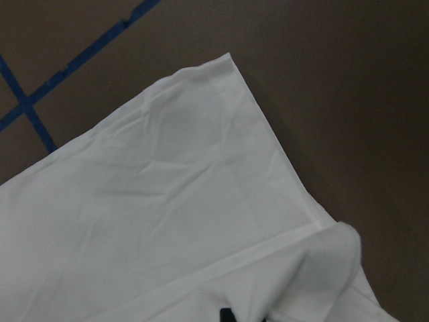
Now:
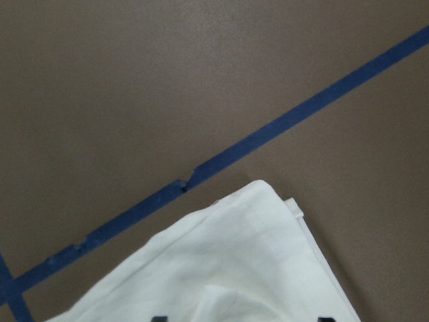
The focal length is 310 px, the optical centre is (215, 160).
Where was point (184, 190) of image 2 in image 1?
[127, 26]
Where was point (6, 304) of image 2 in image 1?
[24, 112]
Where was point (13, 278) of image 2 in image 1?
[26, 96]
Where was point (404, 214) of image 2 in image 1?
[277, 22]
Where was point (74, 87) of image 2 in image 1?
out of view
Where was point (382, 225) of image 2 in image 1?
[261, 32]
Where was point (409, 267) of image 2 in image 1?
[281, 59]
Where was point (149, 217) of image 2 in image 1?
[105, 47]
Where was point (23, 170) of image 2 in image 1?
[26, 27]
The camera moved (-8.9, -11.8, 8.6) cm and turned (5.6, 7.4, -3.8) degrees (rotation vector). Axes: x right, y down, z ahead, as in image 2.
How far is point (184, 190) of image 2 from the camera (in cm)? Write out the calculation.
Same point in image 1: (127, 26)
Lens distortion: small
Without the rotation = (127, 26) rotated by (-5.6, -7.4, 3.8) degrees = (95, 49)
Shift in y = 49 - 190 = -141 px
Pixels from centre = 49 - 160 = -111 px
Depth = (focal length * move down - pixels from centre * move ahead) / shift = (310 * (-11.8) - (-111) * 8.6) / (-141) = (-3658 - (-954.6)) / (-141) = -2703.4 / (-141) = 19.2 cm
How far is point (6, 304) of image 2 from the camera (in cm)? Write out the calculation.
Same point in image 1: (24, 112)
Lens distortion: small
Without the rotation = (24, 112) rotated by (-5.6, -7.4, 3.8) degrees = (-30, 125)
Shift in y = 125 - 304 = -179 px
Pixels from centre = 125 - 160 = -35 px
Depth = (focal length * move down - pixels from centre * move ahead) / shift = (310 * (-11.8) - (-35) * 8.6) / (-179) = (-3658 - (-301)) / (-179) = -3357 / (-179) = 18.8 cm
